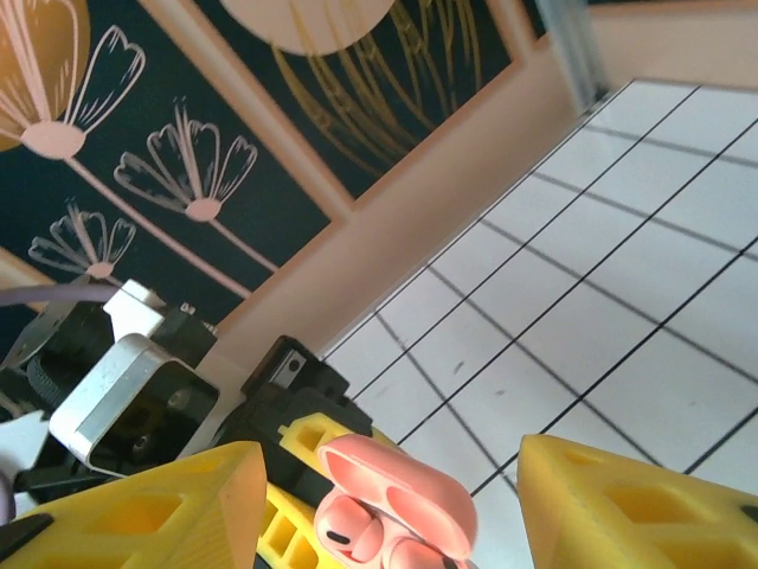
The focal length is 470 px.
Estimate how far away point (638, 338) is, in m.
0.433
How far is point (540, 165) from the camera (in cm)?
66.8
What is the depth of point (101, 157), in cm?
53.0
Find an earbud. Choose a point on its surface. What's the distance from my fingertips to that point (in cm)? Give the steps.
Where the fingertips would meet: pixel (389, 462), depth ≈ 9.3 cm
Earbud: pixel (348, 530), depth ≈ 14.5 cm
Forward = object depth - fingertip depth = 14.5 - 9.3 = 5.2 cm
Right of the fingertips ≈ -1.1 cm
Down from the fingertips ≈ 4.1 cm
Distance = √(forward² + right² + down²) = √(5.2² + (-1.1)² + 4.1²) = 6.7 cm
